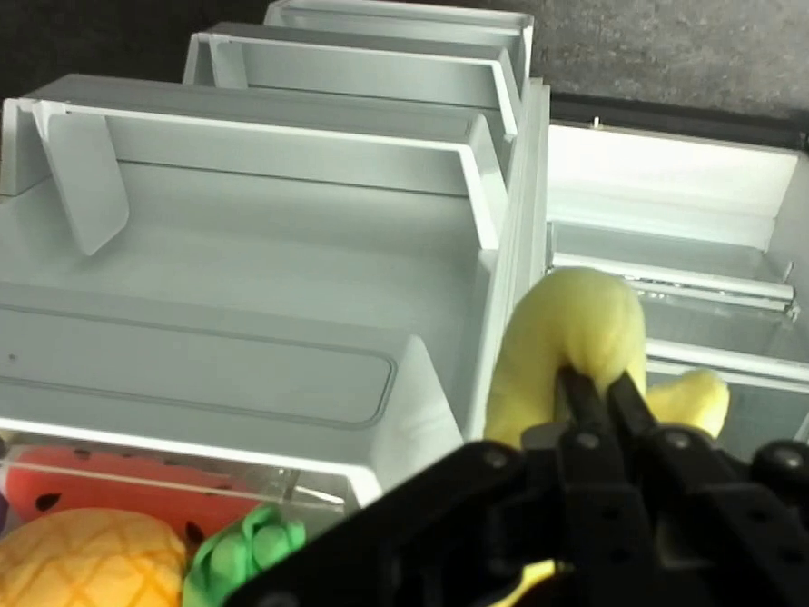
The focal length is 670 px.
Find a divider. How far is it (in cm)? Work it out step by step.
Position in the image: (75, 179)
Edge pixels: (65, 106), (107, 242)
Span in the image = √((107 - 65)² + (242 - 106)²) = 142 px
Physical span ≈ 13.0 cm
Depth = focal length × physical span / span in the image = 670 × 13.0 / 142 = 61.3 cm
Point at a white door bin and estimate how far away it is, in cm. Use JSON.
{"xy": [281, 154], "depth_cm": 64.2}
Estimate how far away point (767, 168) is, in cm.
127.6
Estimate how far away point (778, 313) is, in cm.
115.1
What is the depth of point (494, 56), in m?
0.839
